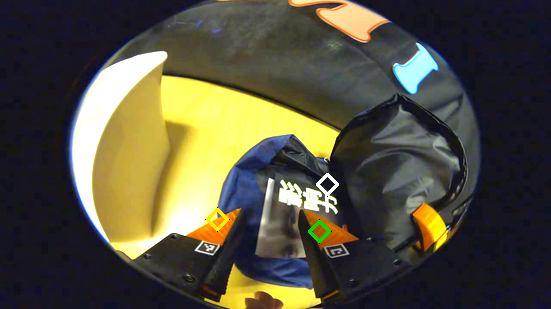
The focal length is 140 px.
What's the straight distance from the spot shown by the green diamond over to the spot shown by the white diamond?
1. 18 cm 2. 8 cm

1

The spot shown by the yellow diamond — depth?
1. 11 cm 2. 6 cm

1

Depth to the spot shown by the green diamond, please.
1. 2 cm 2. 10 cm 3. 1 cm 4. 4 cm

2

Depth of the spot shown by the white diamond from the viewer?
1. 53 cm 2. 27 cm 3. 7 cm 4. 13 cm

2

